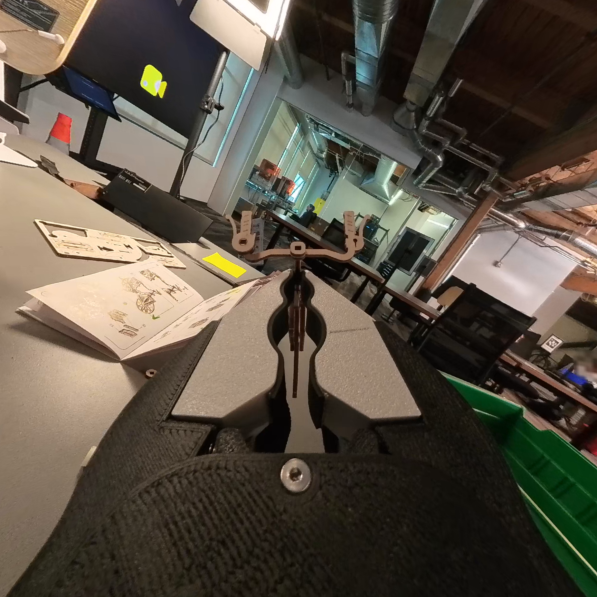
[request] Does the surface at (138, 362) appear closer to the camera than the surface at (330, 115) in this picture? Answer yes or no.
[reply] Yes.
[request] From where this photo was taken, how far away is the surface at (288, 49)? (Unit: m)
[reply] 3.78 metres.
[request] depth from camera for the surface at (309, 106)
(Unit: m)
[reply] 4.62 metres.
[request] The surface at (256, 296) — depth? (Unit: m)
[reply] 0.11 metres.
[request] Camera-wise, the surface at (375, 391) or the surface at (456, 242), which is closer?
[reply] The surface at (375, 391).
[request] Can you measure the surface at (309, 106) to the surface at (256, 296)? (Unit: m)
[reply] 5.69 metres.
[request] Based on this photo, what's the distance between the surface at (330, 115) and the surface at (138, 362)? (Unit: m)
[reply] 5.51 metres.
